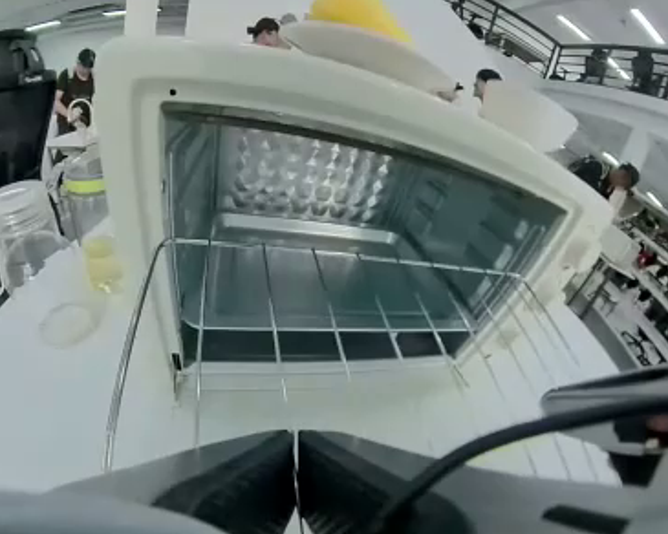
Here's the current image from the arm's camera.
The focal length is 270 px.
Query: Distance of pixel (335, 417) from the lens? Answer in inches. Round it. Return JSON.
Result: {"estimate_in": 9}
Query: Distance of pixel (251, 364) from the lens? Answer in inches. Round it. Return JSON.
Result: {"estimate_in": 10}
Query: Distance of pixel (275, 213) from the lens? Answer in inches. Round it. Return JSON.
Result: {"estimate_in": 16}
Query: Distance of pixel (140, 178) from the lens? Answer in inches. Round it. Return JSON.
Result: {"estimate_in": 4}
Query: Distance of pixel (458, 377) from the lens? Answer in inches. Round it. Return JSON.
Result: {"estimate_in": 14}
